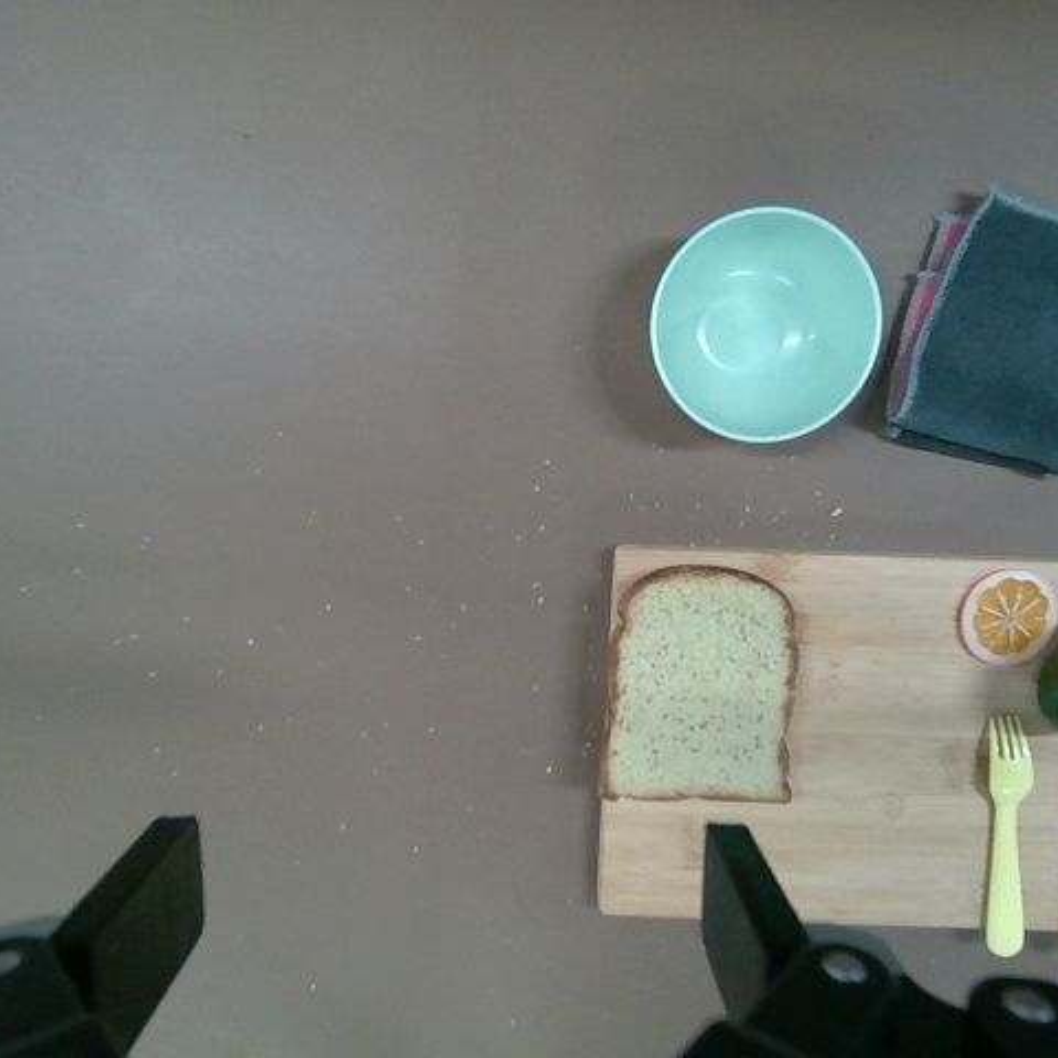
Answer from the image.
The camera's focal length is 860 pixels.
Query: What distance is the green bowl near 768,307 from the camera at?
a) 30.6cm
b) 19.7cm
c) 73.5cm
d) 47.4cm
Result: d
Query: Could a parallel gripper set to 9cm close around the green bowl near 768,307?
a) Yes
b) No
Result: b
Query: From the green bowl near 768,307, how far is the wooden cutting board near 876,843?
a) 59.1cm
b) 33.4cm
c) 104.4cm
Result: b
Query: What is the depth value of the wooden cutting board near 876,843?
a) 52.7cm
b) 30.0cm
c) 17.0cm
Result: a
